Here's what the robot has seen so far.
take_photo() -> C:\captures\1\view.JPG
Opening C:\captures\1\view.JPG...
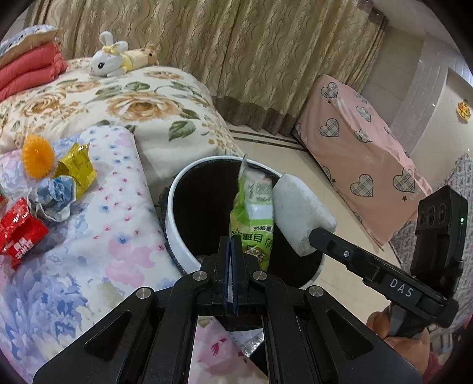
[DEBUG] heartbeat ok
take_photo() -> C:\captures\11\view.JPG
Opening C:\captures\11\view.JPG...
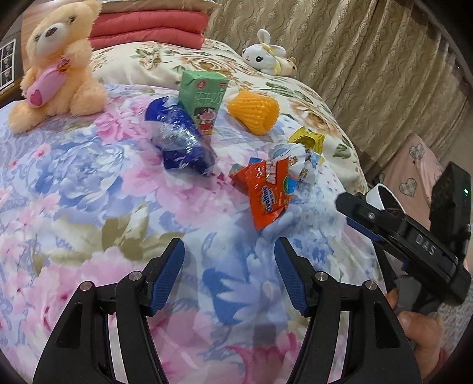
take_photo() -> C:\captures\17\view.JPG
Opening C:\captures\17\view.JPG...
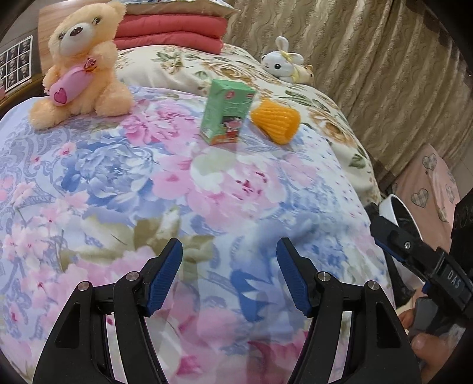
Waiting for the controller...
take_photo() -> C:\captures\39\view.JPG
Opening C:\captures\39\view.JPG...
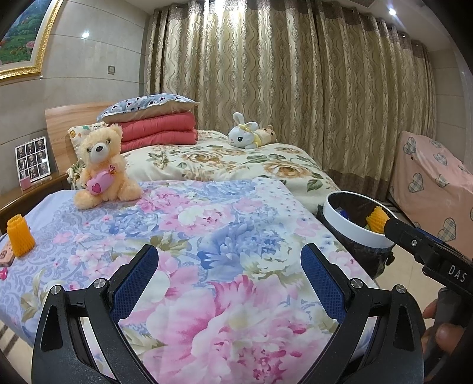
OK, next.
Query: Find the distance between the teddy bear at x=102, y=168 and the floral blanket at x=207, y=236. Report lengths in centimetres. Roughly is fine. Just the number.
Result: 32
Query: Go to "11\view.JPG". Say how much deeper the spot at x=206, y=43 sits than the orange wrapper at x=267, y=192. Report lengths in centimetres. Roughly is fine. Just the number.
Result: 67
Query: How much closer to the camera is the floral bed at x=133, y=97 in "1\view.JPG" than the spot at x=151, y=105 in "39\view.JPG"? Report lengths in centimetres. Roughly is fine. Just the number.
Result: 52
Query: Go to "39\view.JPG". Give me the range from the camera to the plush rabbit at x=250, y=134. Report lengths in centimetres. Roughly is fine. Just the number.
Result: 94
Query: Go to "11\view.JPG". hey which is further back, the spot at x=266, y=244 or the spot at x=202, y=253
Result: spot at x=266, y=244
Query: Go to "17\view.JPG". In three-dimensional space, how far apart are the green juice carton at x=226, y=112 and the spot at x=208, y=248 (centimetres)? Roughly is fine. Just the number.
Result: 16
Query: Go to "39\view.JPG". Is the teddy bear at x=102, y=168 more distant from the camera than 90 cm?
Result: nope
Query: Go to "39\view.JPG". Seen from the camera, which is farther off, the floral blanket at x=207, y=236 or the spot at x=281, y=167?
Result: spot at x=281, y=167
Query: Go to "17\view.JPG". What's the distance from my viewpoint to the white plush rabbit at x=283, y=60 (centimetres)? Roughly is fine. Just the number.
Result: 58
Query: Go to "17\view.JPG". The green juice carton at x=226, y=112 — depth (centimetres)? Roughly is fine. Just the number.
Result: 21
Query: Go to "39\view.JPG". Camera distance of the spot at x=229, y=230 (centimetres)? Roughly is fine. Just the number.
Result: 33
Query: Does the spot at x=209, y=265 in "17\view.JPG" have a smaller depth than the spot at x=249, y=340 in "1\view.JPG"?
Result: yep
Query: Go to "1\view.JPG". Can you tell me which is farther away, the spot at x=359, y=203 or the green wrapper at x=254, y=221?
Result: spot at x=359, y=203
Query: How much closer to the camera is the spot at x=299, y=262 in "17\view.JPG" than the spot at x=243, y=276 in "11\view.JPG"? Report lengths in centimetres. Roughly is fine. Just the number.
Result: 5
